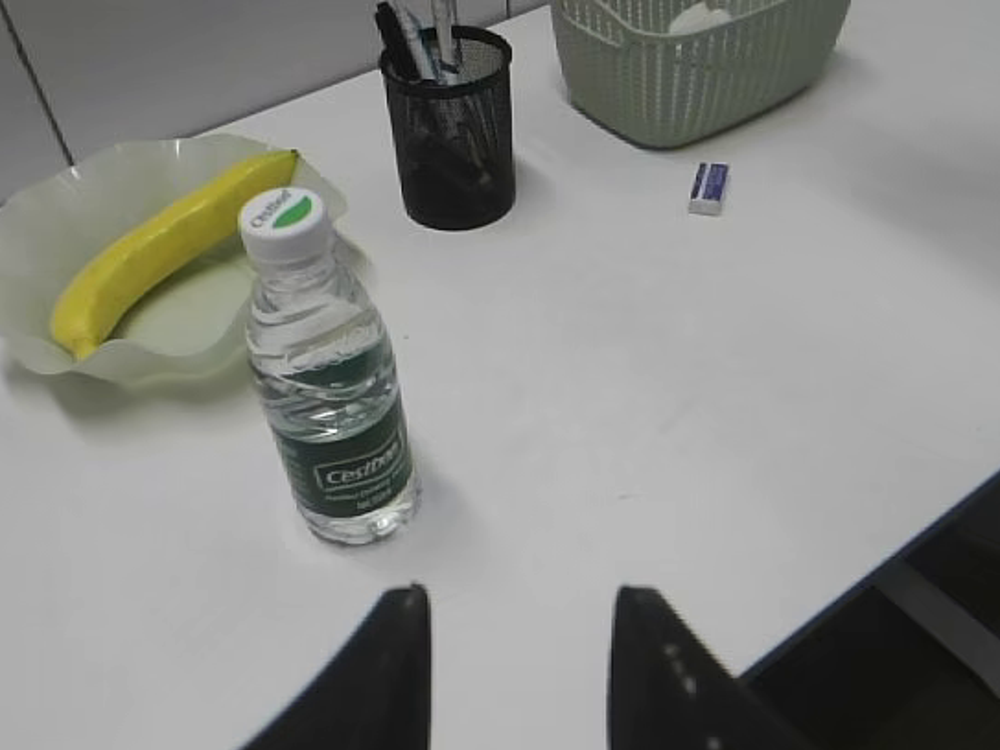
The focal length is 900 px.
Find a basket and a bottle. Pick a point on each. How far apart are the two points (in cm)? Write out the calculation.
Basket: pixel (663, 91), depth ≈ 58.8 cm
Bottle: pixel (319, 345), depth ≈ 33.8 cm
Offset in the image plane ≈ 25.1 cm
Depth offset = 58.8 - 33.8 = 25.0 cm
Total distance = √(offset in the image plane² + depth offset²) = √(25.1² + 25.0²) = 35.4 cm
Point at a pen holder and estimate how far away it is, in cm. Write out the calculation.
Position in the image: (450, 129)
Edge pixels: (393, 129), (510, 126)
Size in pixels = √((510 - 393)² + (129 - 126)²) = 117 px
True size ≈ 7.3 cm
Depth = focal length × true size / size in pixels = 900 × 7.3 / 117 = 56.2 cm
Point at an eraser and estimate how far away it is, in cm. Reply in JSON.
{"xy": [708, 192], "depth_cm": 58.1}
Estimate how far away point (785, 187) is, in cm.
60.0
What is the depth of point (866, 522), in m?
0.416
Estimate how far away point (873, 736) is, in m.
1.079
